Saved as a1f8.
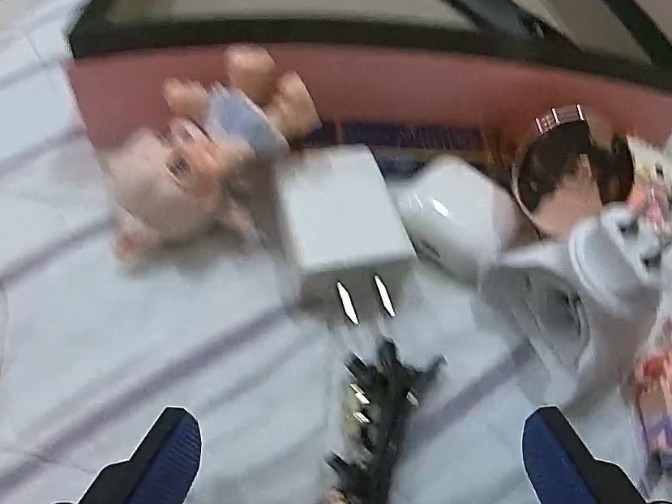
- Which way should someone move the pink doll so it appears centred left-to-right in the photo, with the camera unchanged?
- Right
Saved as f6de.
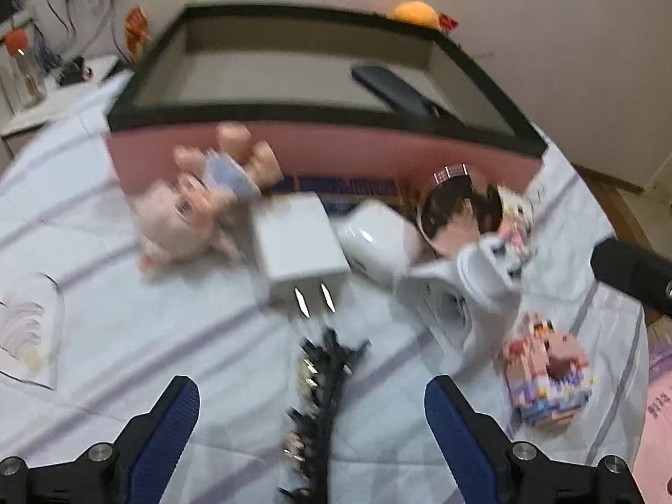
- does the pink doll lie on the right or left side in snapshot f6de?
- Left
